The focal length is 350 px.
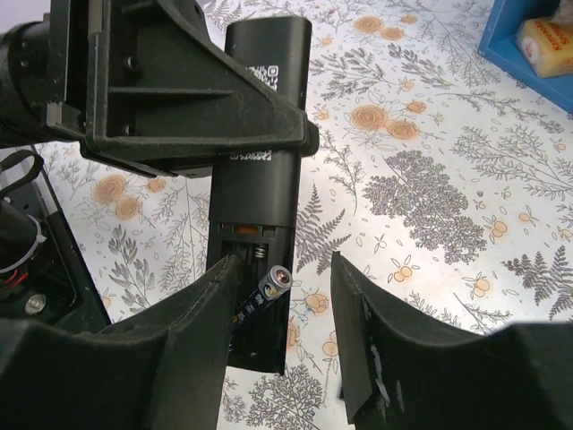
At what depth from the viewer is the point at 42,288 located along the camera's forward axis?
334 millimetres

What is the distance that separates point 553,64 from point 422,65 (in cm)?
13.3

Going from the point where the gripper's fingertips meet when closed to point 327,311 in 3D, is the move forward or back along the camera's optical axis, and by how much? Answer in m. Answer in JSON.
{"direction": "forward", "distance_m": 0.142}

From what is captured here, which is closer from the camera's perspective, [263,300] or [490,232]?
[263,300]

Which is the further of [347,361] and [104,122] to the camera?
[104,122]

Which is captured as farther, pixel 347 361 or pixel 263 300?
pixel 263 300

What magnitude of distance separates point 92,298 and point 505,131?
0.445 meters

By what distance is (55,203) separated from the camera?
15.48 inches

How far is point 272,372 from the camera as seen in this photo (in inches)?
5.52

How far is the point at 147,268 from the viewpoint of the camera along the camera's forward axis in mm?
335

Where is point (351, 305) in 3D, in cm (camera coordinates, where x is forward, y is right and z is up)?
(10.3, 1.9, -2.5)

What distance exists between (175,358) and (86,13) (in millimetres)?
155

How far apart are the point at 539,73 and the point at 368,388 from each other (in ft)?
1.422

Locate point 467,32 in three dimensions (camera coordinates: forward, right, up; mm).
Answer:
(450, 234, 241)

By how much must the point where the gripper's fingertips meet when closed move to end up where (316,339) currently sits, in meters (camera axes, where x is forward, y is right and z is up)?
(0.132, 0.025, -0.077)

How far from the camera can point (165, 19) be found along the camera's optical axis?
0.488ft

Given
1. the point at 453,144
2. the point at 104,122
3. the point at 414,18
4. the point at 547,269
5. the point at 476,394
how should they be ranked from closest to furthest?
the point at 476,394 → the point at 104,122 → the point at 547,269 → the point at 453,144 → the point at 414,18

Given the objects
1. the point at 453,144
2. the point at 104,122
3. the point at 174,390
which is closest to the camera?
the point at 174,390

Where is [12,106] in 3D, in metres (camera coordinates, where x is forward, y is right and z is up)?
(0.166, -0.132, 0.054)

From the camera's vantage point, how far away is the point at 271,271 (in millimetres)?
137

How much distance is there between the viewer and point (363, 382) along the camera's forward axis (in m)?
0.087

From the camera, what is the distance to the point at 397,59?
0.440m

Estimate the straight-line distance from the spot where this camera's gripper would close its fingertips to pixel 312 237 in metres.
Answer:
0.180

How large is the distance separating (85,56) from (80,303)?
0.258 m

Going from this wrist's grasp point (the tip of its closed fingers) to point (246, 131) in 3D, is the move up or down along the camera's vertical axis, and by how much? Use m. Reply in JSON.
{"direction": "up", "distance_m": 0.054}

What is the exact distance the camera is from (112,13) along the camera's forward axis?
0.140 meters

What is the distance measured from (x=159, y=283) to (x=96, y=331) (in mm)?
69
